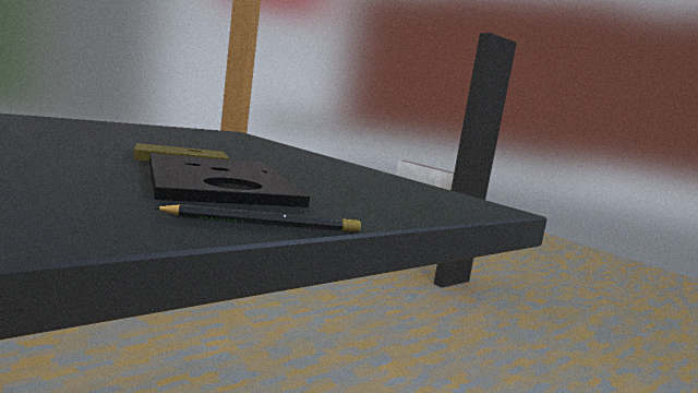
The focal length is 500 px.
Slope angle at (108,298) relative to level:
90 deg
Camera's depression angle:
11 deg
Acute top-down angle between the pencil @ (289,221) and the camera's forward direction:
77 deg
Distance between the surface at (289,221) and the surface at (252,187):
9.7 centimeters
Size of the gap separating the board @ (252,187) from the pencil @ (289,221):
3.6 centimeters
